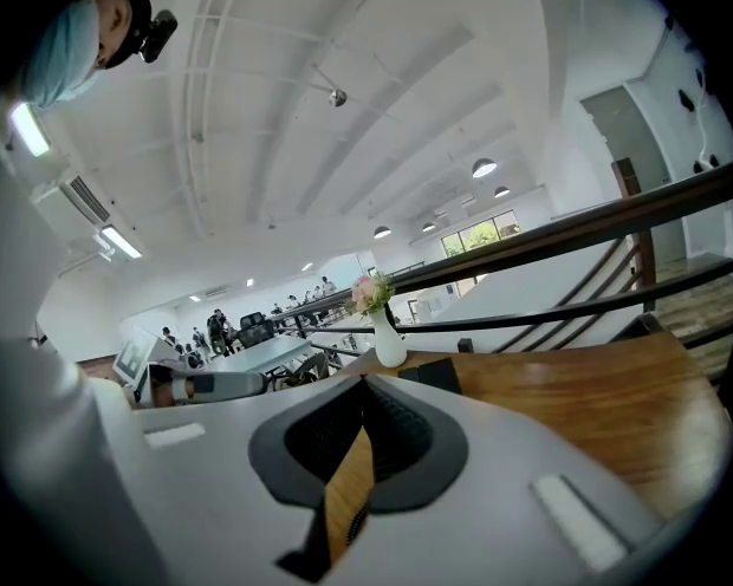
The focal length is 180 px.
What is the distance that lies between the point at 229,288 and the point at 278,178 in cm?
339.7

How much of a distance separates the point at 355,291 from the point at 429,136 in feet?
15.937

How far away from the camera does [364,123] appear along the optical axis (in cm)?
276.5

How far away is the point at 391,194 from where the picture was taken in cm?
528.5

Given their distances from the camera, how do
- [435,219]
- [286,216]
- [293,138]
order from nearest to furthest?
1. [293,138]
2. [286,216]
3. [435,219]

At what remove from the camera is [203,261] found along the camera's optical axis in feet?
12.981

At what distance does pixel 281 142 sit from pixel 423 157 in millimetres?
3489

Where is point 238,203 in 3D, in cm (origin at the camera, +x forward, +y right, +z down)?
(355.0, -314.1, -217.6)

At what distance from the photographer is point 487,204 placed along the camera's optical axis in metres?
5.157

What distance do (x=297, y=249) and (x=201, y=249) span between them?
9.296 feet

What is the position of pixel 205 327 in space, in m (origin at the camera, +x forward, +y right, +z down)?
(4.349, -4.943, 1.093)

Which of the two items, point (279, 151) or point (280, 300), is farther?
point (280, 300)

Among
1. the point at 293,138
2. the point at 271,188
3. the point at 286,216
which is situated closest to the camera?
the point at 293,138

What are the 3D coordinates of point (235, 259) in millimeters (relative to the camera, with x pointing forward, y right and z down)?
(4385, -3712, -947)

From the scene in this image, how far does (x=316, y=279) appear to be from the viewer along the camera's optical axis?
18.464ft

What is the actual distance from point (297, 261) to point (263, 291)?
137.7 centimetres

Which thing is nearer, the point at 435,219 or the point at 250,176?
the point at 250,176

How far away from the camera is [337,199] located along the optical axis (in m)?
4.960

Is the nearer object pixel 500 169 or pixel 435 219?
pixel 500 169

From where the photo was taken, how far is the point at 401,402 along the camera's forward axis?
0.255 feet

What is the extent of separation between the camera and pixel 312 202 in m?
4.750

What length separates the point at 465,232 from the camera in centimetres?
607.0

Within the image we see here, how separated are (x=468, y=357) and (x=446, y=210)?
6999 mm
